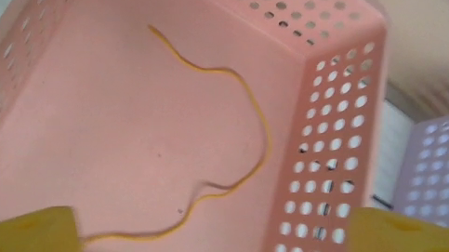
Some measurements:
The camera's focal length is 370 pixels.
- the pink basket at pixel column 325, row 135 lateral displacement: 0.08 meters to the right
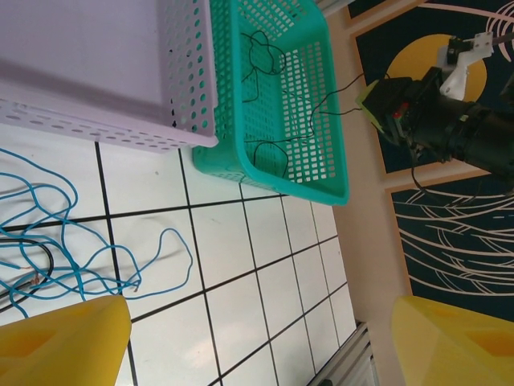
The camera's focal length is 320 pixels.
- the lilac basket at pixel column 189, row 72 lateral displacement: 0.08 meters to the left
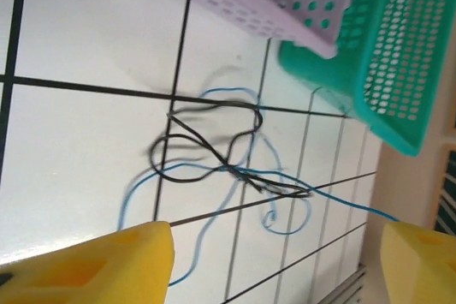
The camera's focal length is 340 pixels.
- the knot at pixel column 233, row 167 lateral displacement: 0.04 meters to the left
